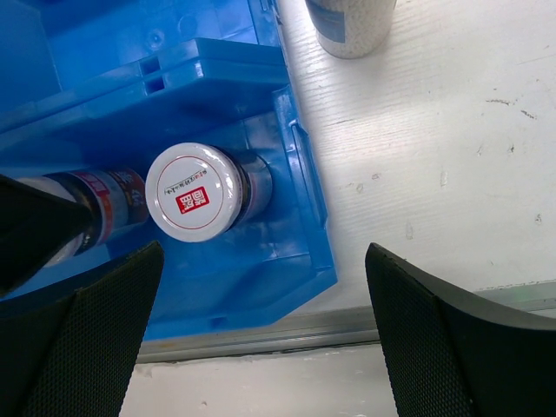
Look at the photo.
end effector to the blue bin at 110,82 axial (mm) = 100
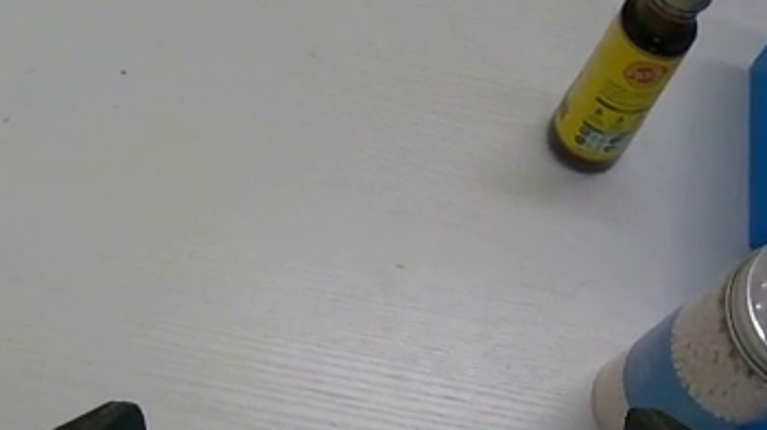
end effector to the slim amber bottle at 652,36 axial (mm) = 257
